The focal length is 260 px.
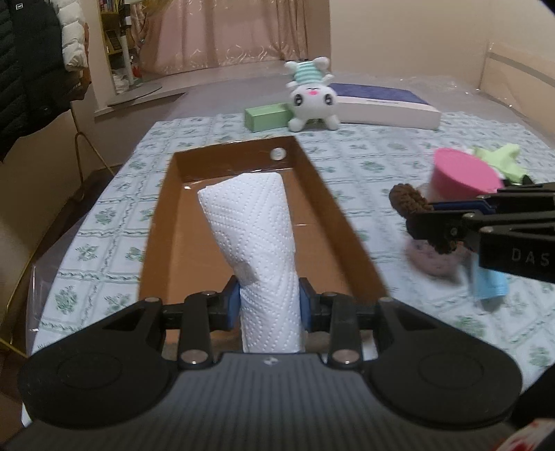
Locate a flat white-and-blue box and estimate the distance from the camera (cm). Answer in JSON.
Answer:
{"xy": [385, 108], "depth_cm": 60.6}

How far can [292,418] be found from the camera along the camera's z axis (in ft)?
0.128

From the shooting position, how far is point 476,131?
61.8 cm

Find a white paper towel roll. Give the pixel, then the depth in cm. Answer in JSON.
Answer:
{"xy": [255, 243], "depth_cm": 13.1}

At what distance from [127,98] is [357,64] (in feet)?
4.603

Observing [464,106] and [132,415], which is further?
[464,106]

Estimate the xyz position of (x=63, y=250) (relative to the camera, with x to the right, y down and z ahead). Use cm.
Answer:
(-38.3, 5.9, 36.0)

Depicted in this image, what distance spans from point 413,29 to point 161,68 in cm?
196.6

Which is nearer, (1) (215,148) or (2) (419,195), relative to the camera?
(2) (419,195)

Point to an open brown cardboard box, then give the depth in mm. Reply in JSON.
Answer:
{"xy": [347, 229], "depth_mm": 266}

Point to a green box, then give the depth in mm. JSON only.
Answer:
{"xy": [267, 116], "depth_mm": 615}

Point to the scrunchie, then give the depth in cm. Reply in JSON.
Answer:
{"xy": [411, 203], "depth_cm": 16.0}

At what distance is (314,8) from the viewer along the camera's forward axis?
1.294 m

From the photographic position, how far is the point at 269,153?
0.449 meters

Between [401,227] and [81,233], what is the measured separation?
51.6cm

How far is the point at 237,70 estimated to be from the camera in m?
1.601

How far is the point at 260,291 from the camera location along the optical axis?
12.2 cm

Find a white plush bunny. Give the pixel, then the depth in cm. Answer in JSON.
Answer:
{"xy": [312, 99], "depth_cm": 56.1}

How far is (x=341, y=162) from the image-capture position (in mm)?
489

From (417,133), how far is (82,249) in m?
0.798

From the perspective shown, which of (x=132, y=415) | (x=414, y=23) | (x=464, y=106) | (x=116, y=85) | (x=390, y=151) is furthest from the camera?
(x=116, y=85)

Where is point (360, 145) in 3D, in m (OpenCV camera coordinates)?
(0.205, -0.168, 0.547)

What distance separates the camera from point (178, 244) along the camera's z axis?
337 millimetres
